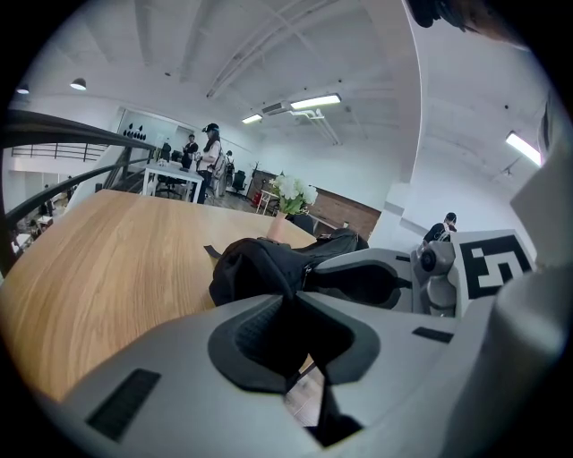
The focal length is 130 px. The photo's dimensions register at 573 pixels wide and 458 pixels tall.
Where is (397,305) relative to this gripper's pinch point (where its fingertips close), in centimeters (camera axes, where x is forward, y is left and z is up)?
(-3.0, -7.8, -0.7)

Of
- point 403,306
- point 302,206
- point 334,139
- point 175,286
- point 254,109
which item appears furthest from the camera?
point 254,109

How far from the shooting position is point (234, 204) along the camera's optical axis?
4.128 m

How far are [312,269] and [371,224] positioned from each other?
3182 mm

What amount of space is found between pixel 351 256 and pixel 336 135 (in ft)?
12.411

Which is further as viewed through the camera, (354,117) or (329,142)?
(329,142)

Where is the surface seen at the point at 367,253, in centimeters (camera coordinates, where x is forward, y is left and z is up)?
(13.7, -9.0, -2.8)

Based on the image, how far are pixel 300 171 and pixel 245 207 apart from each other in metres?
2.074

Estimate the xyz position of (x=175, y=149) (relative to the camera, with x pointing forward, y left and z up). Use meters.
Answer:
(3.778, 4.201, 2.955)

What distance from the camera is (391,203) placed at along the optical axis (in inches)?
88.10

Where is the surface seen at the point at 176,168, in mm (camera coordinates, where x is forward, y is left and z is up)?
(1776, 1836, 999)

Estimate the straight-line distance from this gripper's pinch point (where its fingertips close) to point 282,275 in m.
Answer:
0.018

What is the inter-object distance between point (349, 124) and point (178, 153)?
18.851 feet

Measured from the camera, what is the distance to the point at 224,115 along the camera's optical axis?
13.364 feet

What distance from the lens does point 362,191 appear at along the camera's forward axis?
2842 mm

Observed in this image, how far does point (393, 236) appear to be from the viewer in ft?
7.537

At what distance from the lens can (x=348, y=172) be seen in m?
3.040

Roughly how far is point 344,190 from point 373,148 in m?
1.300

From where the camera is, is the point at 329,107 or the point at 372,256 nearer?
the point at 372,256

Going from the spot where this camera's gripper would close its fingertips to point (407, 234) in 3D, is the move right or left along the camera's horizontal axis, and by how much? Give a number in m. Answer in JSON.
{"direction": "right", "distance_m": 2.377}

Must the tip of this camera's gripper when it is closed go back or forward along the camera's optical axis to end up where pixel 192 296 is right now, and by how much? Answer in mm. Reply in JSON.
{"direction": "forward", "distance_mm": 84}

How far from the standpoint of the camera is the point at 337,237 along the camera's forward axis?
382 mm

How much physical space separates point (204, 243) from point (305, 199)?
361mm

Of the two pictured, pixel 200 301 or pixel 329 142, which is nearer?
pixel 200 301

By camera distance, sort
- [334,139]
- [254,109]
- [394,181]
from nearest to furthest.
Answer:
[394,181]
[334,139]
[254,109]

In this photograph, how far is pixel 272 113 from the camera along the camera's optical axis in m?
2.921

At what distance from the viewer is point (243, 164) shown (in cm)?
528.0
